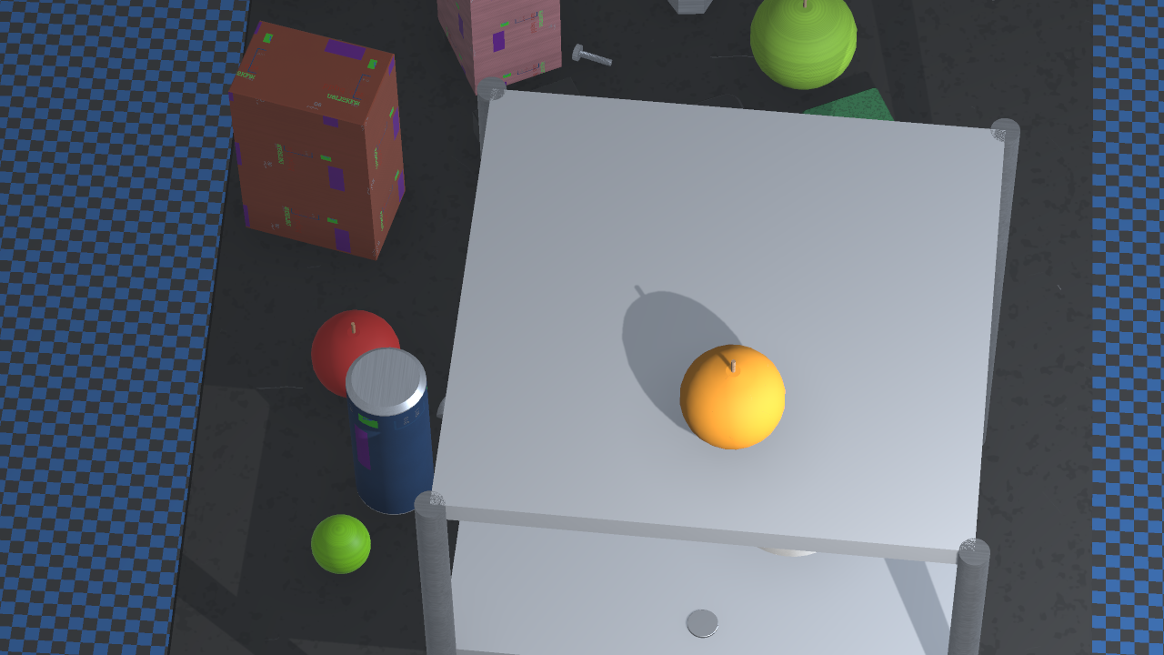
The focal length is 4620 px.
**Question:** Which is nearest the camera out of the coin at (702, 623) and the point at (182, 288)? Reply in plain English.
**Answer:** The coin at (702, 623) is nearer.

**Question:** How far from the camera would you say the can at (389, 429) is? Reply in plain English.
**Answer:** Estimated at 302 cm.

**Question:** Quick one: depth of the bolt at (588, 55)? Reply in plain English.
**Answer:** I'd estimate 332 cm.

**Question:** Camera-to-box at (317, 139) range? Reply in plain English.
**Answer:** Somewhere near 313 cm.

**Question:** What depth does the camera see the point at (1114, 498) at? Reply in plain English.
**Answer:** Around 386 cm.

